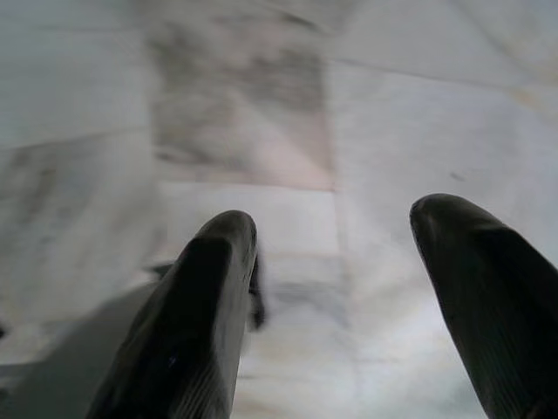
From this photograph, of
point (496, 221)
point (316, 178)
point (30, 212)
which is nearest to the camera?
point (496, 221)

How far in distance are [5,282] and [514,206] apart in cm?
108.7

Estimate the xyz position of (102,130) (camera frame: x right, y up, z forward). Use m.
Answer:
(-0.419, 0.175, 0.823)

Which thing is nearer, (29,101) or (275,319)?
(275,319)

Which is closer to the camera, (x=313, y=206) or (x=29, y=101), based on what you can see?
(x=313, y=206)

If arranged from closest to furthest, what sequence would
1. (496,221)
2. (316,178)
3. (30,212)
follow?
(496,221)
(316,178)
(30,212)

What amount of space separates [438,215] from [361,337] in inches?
23.82

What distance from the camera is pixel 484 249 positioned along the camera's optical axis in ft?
0.22

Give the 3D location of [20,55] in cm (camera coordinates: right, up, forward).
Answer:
(-64.1, 36.8, 86.3)

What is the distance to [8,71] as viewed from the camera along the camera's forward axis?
862 mm

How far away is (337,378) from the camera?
63.7cm

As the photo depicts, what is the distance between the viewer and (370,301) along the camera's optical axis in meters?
0.63

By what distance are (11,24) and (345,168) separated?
2.949 feet

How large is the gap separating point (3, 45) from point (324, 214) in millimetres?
896

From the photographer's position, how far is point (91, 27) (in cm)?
85.1

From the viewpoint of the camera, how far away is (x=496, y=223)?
7.6 centimetres

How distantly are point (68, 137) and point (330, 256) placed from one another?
0.68 metres

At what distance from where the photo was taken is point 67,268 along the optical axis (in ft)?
2.60

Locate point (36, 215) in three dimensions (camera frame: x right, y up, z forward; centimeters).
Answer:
(-57.2, -2.5, 81.8)

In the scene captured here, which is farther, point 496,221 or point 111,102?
point 111,102

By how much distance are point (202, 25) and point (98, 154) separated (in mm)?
375

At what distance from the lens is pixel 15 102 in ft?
2.81

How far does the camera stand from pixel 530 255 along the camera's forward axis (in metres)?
0.06
